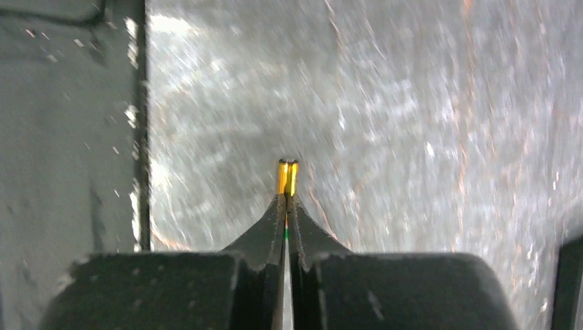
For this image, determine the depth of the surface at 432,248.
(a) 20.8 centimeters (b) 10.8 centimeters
(a) 20.8 centimeters
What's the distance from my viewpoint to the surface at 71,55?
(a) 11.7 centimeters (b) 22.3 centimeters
(a) 11.7 centimeters
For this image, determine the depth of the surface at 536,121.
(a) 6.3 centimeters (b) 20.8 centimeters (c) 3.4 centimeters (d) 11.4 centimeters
(b) 20.8 centimeters
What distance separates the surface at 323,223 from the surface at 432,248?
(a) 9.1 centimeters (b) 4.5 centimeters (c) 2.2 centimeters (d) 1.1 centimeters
(a) 9.1 centimeters
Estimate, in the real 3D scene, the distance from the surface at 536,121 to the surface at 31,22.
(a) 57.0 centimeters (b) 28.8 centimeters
(b) 28.8 centimeters
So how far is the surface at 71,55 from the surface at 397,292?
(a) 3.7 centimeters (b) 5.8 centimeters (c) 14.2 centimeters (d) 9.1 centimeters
(c) 14.2 centimeters
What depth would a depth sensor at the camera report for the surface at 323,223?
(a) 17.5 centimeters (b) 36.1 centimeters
(a) 17.5 centimeters
